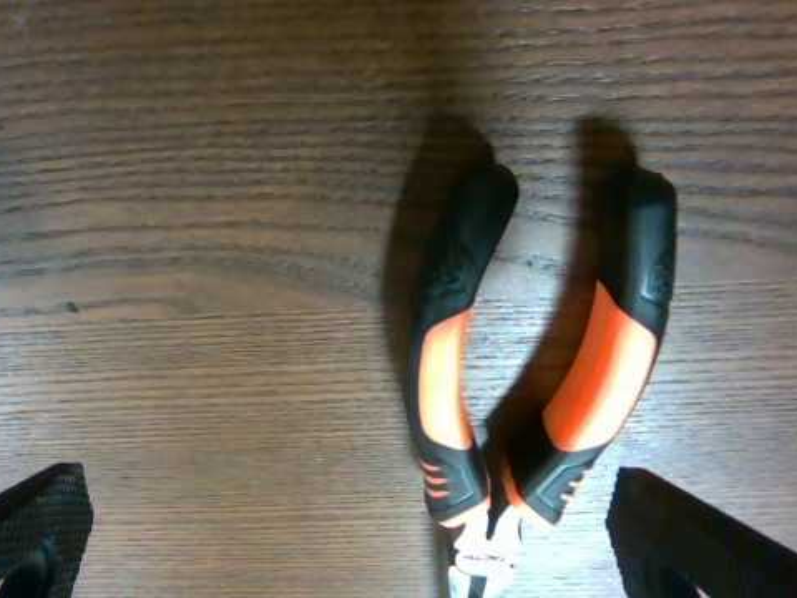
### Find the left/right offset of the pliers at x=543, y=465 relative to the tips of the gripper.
Right by 5 cm.

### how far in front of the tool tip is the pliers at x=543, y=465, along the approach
~3 cm.

